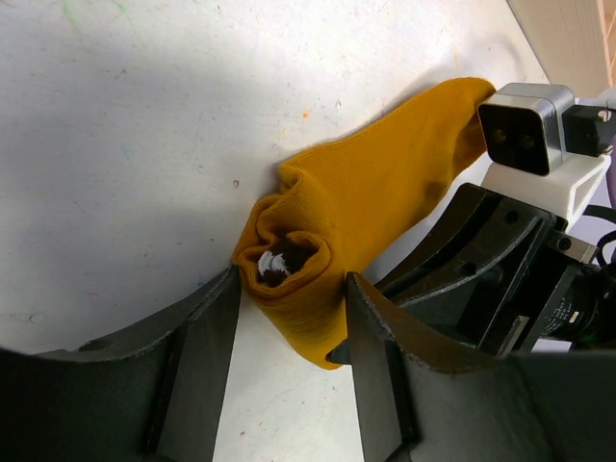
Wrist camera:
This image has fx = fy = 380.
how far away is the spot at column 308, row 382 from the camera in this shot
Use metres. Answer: about 0.218 metres
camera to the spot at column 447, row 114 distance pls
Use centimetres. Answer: about 21.6 centimetres
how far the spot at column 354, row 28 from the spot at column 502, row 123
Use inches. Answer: about 3.9 inches
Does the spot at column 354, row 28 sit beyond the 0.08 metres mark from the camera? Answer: yes
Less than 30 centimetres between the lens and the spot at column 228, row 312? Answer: yes
